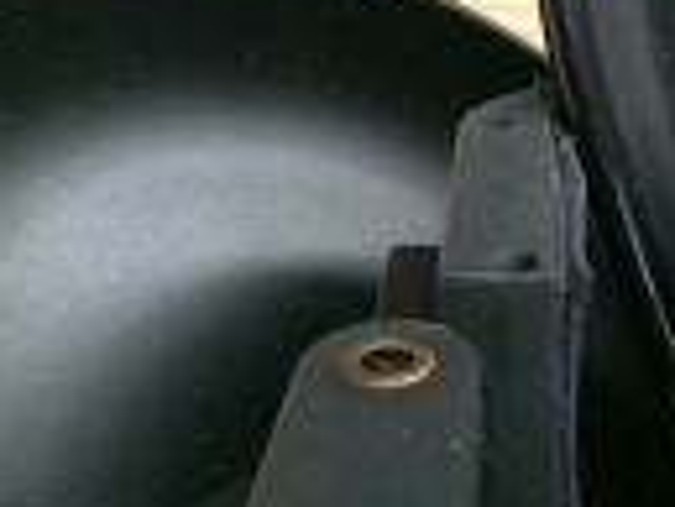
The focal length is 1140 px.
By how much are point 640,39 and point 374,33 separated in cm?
11.7

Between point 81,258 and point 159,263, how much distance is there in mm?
14

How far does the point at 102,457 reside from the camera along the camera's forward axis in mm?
195

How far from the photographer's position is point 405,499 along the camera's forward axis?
0.061 metres

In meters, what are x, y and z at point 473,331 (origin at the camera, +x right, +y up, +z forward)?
(0.009, -0.005, 0.078)

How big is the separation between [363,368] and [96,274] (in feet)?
0.454

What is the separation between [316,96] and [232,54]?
0.064 feet

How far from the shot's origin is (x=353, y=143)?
23.5cm

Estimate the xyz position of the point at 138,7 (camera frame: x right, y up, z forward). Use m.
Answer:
(-0.035, 0.045, 0.211)

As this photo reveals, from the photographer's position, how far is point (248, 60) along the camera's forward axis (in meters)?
0.224

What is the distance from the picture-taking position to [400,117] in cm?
23.8

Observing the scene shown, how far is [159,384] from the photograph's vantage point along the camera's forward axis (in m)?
0.203

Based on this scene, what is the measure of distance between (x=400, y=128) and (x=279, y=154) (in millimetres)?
27

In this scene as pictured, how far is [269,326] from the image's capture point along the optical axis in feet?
0.702

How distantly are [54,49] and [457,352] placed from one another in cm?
14.8

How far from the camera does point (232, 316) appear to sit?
213 mm

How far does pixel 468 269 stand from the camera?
0.257 feet

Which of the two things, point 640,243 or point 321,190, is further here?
point 321,190

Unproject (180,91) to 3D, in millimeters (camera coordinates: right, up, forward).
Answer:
(-28, 31, 219)
